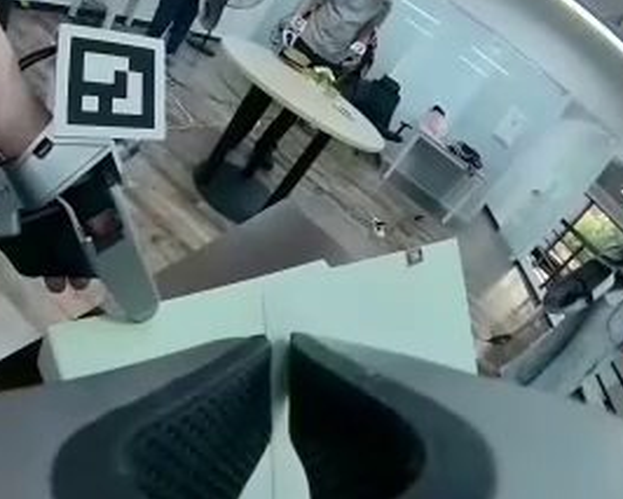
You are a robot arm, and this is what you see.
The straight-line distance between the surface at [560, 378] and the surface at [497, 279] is 224.1 cm.
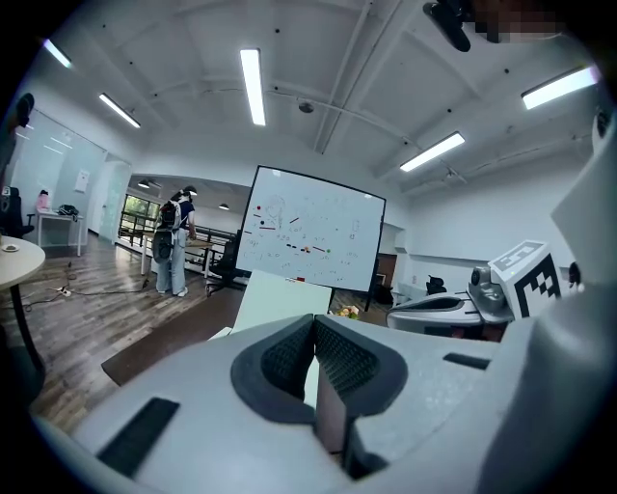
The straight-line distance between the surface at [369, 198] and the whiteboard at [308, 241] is 67.4 cm.
